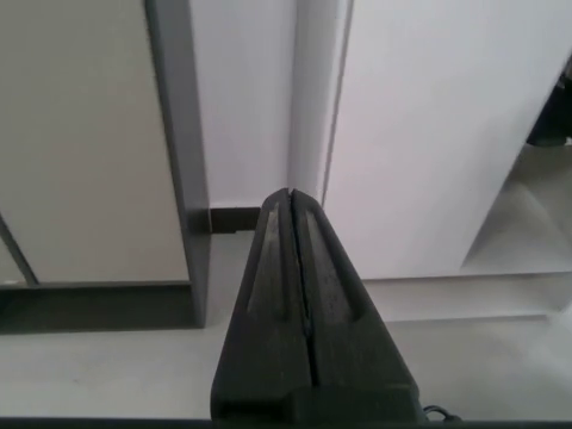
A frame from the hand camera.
How much distance lies between the spot at pixel (294, 23) and the spot at pixel (56, 267), point to point, in inches? Leave out the unit.
=> 21.2
Does the gap between the lens and the spot at pixel (56, 267) exceed 50 inches?
=> no
Between the spot at pixel (221, 70) and the spot at pixel (362, 112), which is at greater depth?
=> spot at pixel (221, 70)
Report the depth value at the spot at pixel (99, 265). (in inches) Leave out the unit.
=> 22.3
Kindly provide the distance between the spot at pixel (99, 265) and the spot at pixel (62, 305). (in inches) Leave out the unit.
=> 8.0
Quick sanity check: the spot at pixel (294, 23) more than 50 inches out from the camera?
=> no
